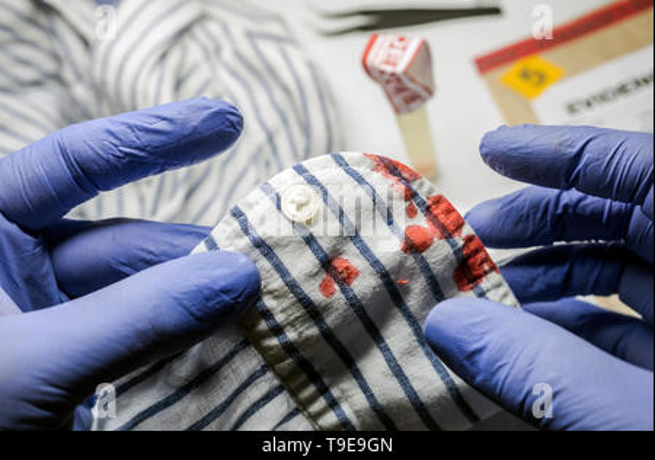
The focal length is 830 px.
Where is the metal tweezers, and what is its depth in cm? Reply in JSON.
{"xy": [398, 18], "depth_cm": 53.9}
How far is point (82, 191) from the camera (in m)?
0.382
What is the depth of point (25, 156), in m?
0.382
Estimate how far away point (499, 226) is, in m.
0.411
